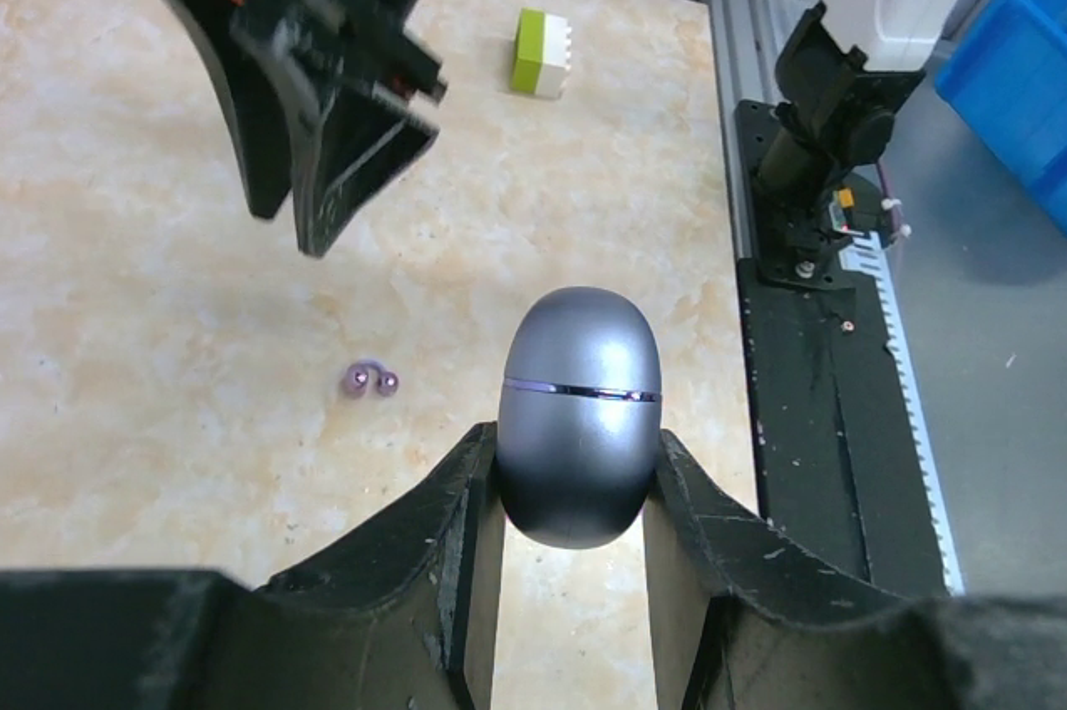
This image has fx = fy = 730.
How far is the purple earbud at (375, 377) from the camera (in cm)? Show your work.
True span ≈ 3.0 cm
Edge pixels: (342, 379), (395, 376)
Span in the image = sqrt((395 - 342)^2 + (379 - 376)^2) = 53 px
Depth = focal length * true span / span in the image = 730 * 3.0 / 53 = 41.3 cm
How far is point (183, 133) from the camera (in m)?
0.479
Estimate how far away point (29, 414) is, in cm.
36.5
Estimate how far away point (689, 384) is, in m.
0.476
